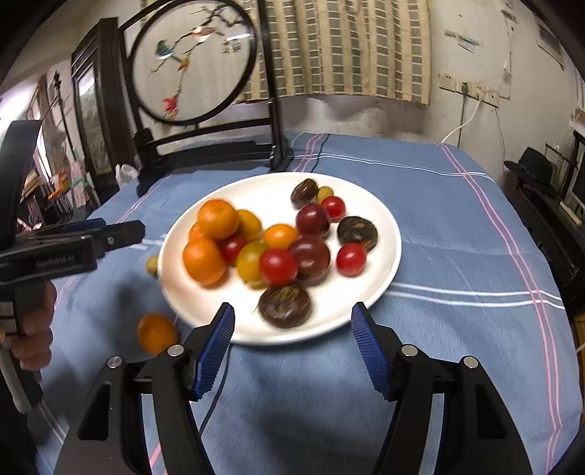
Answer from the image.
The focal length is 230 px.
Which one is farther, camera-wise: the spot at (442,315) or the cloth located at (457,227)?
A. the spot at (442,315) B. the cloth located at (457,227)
B

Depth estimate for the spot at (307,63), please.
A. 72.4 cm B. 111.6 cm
A

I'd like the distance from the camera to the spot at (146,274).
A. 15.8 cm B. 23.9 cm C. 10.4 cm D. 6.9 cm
B

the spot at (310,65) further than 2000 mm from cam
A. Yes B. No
B

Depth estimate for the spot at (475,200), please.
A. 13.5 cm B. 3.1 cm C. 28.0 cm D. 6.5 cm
C

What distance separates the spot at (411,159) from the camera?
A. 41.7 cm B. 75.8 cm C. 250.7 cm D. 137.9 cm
A

